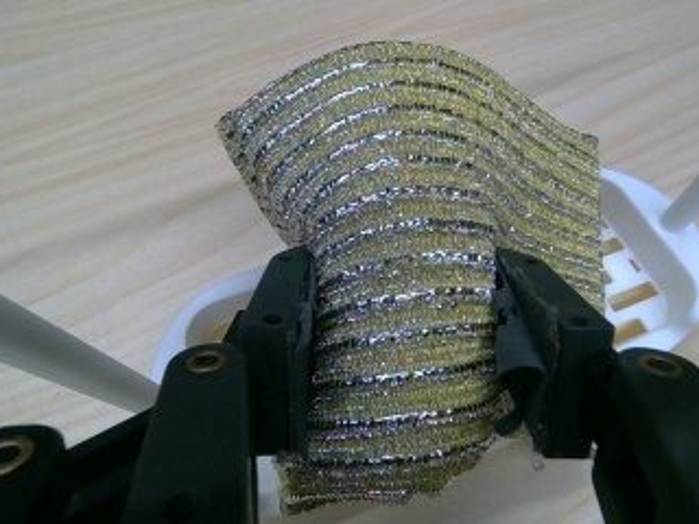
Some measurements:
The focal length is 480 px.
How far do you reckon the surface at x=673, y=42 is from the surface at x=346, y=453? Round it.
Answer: Approx. 24 cm.
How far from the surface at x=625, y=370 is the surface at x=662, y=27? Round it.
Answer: Approx. 23 cm.
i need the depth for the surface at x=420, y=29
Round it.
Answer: Approx. 23 cm.
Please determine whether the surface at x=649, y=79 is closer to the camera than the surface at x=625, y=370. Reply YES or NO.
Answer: NO.
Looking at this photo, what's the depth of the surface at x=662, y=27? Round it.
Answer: Approx. 22 cm.
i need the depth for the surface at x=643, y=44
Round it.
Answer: Approx. 21 cm.
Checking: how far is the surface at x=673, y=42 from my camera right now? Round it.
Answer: Approx. 21 cm.
